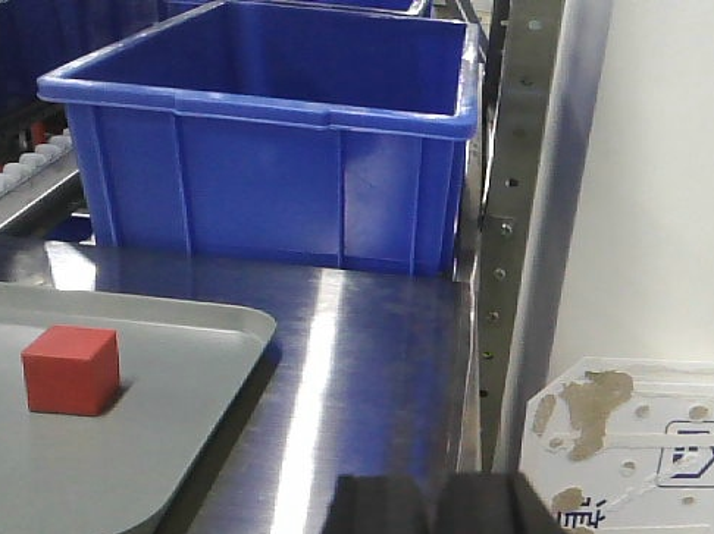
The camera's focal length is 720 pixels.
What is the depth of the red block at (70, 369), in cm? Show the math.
Physical size ~ 4.7 cm
Edge pixels: (70, 326), (70, 414)
Size in pixels = 414 - 326 = 88 px
Depth = focal length * physical size / size in pixels = 720 * 4.7 / 88 = 38.5 cm
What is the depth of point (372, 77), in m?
0.950
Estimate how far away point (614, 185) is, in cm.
78.5
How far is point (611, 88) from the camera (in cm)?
74.5
